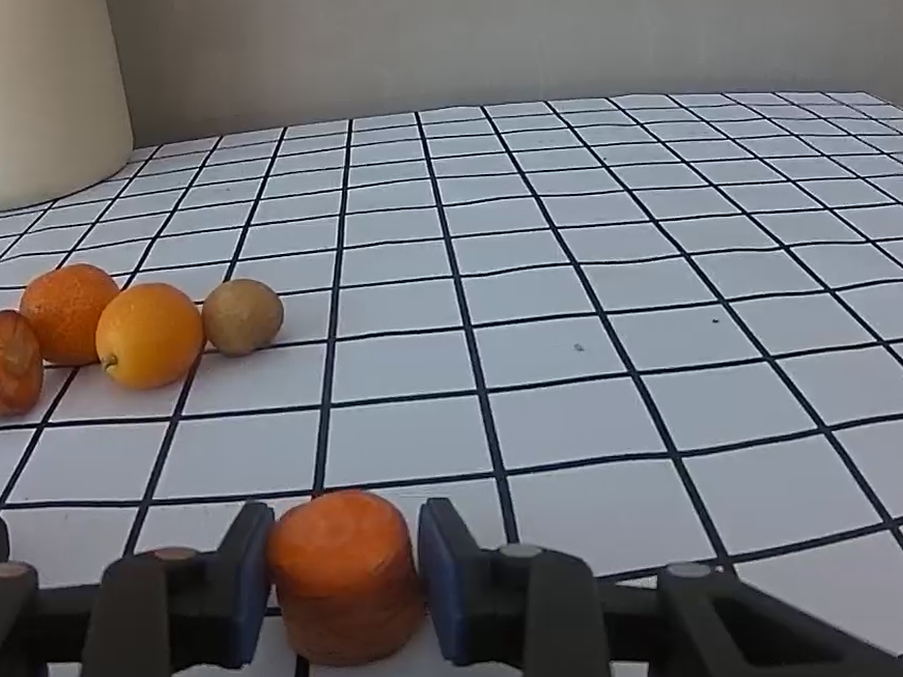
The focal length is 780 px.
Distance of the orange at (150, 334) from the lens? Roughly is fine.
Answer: ~240 millimeters
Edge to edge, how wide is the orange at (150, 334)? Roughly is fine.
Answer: ~35 millimeters
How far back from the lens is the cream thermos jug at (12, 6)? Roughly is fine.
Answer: ~409 millimeters
